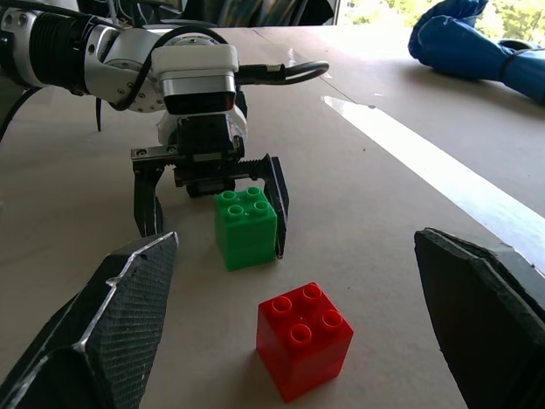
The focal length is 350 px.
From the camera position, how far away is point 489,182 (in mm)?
315

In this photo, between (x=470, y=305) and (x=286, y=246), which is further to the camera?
(x=286, y=246)

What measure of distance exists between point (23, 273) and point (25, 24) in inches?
7.49

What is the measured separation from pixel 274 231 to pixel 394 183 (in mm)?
146

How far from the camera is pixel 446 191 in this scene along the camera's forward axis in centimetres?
29.9

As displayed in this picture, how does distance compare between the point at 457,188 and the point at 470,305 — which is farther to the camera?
the point at 457,188

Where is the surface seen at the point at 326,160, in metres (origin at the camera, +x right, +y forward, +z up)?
(0.050, 0.329, 0.041)

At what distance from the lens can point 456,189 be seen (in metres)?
0.302

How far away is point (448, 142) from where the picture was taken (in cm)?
37.4

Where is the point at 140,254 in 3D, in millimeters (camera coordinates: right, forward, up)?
(-30, 78, -11)

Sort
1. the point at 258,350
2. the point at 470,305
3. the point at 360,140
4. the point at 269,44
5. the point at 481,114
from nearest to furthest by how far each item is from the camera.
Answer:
the point at 470,305 → the point at 258,350 → the point at 360,140 → the point at 481,114 → the point at 269,44

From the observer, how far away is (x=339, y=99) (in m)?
0.449

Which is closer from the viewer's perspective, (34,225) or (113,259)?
(113,259)

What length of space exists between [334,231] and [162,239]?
0.572ft

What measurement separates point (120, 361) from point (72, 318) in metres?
0.012

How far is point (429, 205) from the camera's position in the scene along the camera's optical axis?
11.06 inches

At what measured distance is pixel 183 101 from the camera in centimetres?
20.3

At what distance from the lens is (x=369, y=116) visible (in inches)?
16.21

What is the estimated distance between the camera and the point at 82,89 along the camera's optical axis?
11.27 inches

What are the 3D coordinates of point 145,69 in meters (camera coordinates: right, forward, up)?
(-0.099, 0.268, 0.105)

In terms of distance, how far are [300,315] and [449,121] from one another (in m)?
0.368

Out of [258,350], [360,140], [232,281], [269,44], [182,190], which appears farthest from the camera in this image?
[269,44]

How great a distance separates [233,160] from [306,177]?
0.082m
